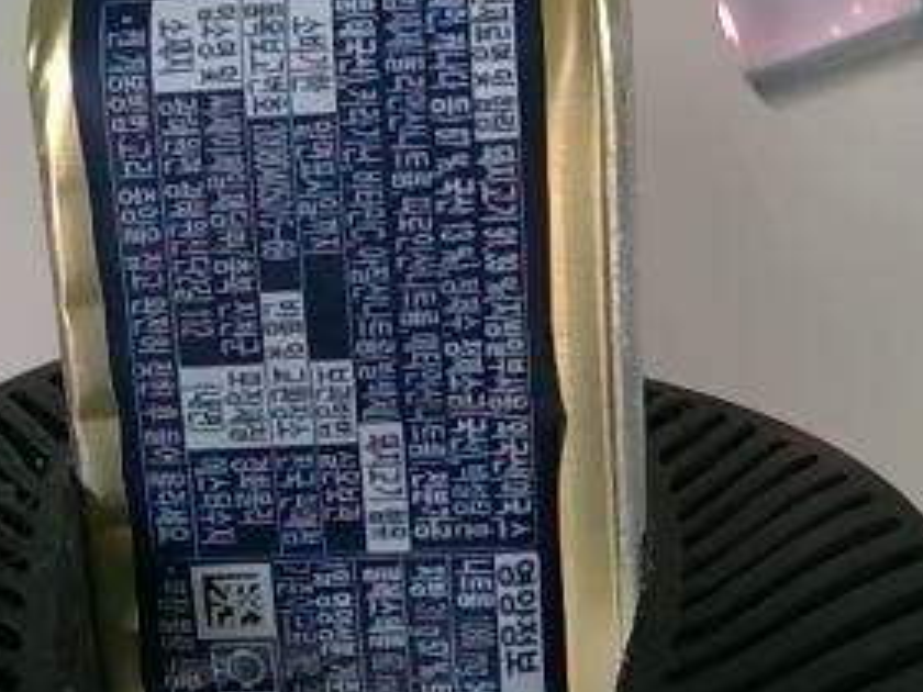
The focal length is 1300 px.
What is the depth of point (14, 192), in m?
0.227
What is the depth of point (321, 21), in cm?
9.5
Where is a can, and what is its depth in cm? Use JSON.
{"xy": [331, 143], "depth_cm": 9.6}
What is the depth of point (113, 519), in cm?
10.3
